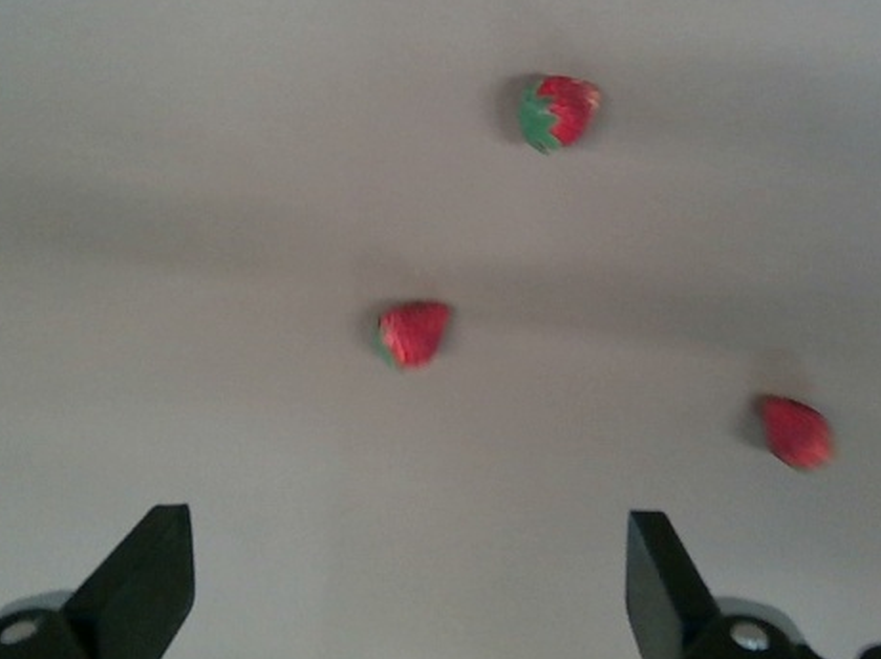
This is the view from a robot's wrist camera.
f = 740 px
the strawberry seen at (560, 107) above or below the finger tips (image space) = above
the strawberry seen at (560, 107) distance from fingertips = 19.0 cm
